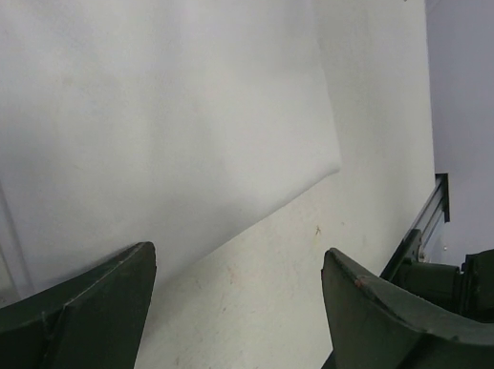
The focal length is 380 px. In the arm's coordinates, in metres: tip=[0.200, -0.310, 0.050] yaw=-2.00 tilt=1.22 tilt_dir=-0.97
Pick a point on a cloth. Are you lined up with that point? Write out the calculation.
Cloth: pixel (124, 112)
Where the gripper would land if lowered straight down: (176, 250)
Offset right in the image ≈ -0.032 m
Offset up in the image ≈ 0.055 m
Image right, in the arm's axes = (cos(yaw), sin(yaw)) = (cos(-2.00), sin(-2.00)) = (-0.416, -0.909)
Image up, in the arm's axes = (-sin(yaw), cos(yaw)) = (0.909, -0.416)
Move = offset right × image right + offset up × image up = -0.032 × (-0.416, -0.909) + 0.055 × (0.909, -0.416) = (0.063, 0.006) m
New position = tip + move = (0.200, -0.310) + (0.063, 0.006) = (0.263, -0.304) m
Length of the move = √(0.063² + 0.006²) = 0.063 m
Lined up (within 0.02 m)? 0.063 ≥ 0.02, so no
